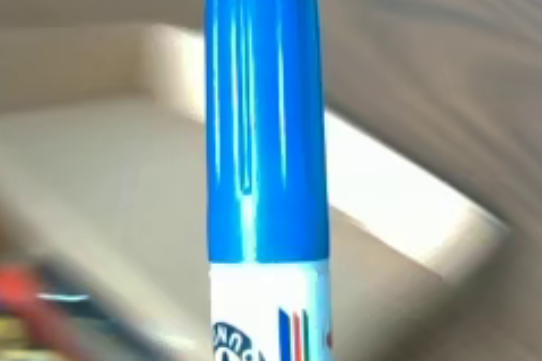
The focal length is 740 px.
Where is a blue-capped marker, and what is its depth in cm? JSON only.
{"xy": [268, 232], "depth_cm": 8.2}
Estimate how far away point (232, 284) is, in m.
0.083
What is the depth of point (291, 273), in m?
0.082
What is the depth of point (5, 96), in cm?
43.6
